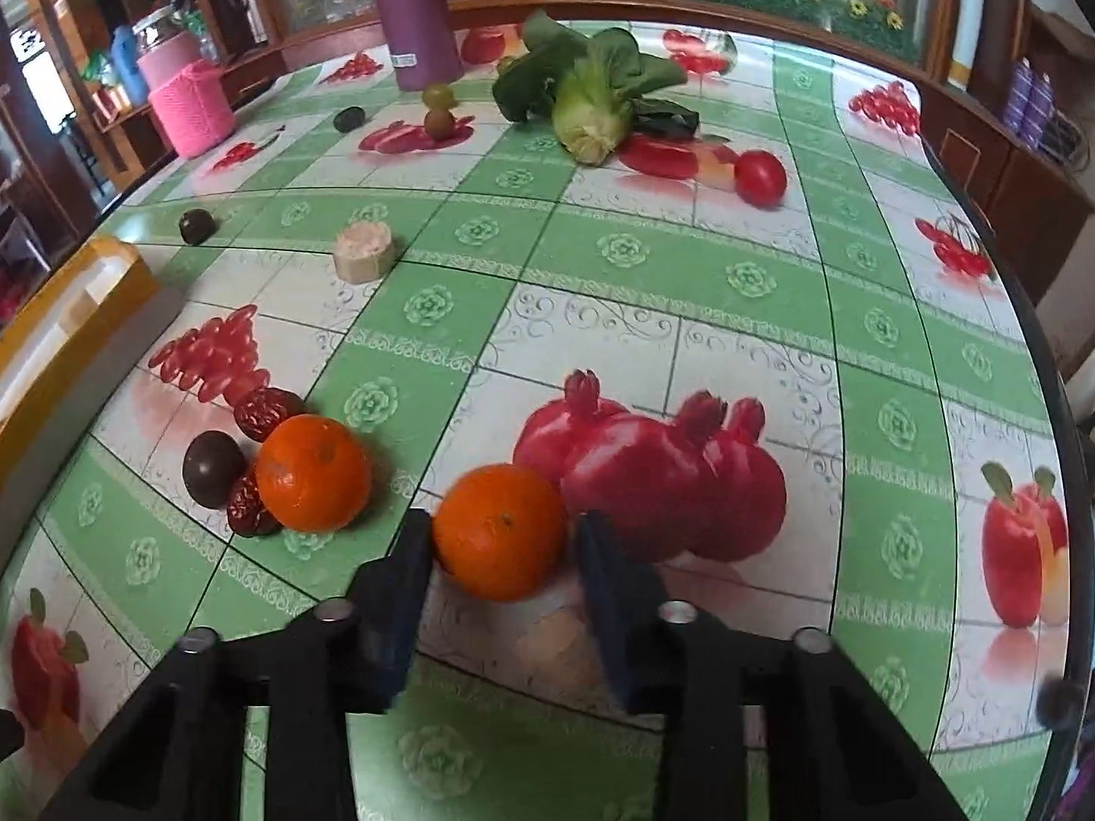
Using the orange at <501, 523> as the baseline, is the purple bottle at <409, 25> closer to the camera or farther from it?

farther

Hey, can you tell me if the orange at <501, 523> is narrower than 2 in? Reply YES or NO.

YES

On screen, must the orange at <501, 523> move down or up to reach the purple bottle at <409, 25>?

up

